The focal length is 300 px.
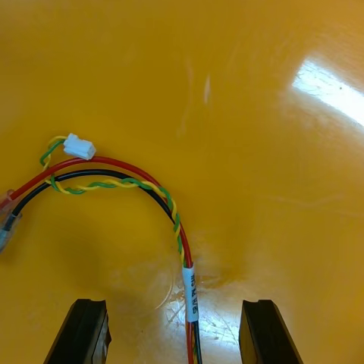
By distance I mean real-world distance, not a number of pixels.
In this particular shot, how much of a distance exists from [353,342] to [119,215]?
11.3cm

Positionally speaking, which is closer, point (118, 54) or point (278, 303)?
point (118, 54)

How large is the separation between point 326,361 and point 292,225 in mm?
70

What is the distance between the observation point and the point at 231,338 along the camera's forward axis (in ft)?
0.42

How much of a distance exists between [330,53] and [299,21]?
0.01 meters

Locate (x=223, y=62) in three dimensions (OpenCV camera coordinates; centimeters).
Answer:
(1.3, -3.7, 9.0)

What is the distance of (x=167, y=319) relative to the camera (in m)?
0.12

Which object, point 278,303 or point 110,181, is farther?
point 278,303

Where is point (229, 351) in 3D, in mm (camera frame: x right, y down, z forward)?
(20, 71, 129)

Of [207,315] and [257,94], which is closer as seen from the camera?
[257,94]

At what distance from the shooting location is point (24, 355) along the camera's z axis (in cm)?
12.4

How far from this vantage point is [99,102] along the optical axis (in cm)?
9.2

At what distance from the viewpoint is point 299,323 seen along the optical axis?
127mm

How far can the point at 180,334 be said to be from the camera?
125 millimetres

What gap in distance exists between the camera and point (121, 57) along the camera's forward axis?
88mm

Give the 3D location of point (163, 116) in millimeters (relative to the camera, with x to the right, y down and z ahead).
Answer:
(-6, -21, 95)

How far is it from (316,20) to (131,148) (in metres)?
0.07

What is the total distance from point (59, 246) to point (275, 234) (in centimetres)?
7.9

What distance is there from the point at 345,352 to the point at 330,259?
49mm

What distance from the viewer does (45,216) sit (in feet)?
0.34

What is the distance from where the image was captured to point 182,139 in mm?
98
